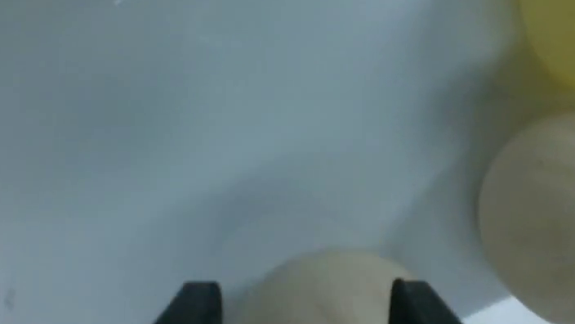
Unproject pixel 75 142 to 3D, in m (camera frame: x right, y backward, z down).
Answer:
(-0.045, -0.156, -0.004)

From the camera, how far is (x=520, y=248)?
0.17m

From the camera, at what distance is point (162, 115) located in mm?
160

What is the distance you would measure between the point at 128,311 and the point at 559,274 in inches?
3.74

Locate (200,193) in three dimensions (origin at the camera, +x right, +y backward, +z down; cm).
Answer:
(-2.0, -16.5, 0.7)

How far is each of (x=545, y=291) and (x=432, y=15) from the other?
0.07 meters

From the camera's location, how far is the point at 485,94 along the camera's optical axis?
7.17 inches

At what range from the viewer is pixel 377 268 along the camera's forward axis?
0.17 metres

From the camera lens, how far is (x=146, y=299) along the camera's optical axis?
0.542 ft

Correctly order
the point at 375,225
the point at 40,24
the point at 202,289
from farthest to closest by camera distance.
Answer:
the point at 375,225 → the point at 40,24 → the point at 202,289

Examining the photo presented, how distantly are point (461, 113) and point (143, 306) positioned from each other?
8.8cm

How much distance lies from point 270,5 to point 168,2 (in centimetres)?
2.3

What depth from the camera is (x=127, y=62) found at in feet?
0.51

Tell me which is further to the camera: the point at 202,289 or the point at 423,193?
the point at 423,193

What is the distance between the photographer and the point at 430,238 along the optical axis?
18.3cm

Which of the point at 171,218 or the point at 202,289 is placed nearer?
the point at 202,289

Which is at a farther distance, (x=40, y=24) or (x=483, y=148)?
(x=483, y=148)

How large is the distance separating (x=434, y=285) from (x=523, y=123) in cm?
4.6

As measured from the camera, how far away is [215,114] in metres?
0.16

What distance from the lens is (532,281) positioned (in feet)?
0.55

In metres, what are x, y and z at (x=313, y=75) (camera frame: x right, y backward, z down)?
(0.006, -0.168, -0.020)

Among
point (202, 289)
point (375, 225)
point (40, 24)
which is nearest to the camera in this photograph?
point (202, 289)
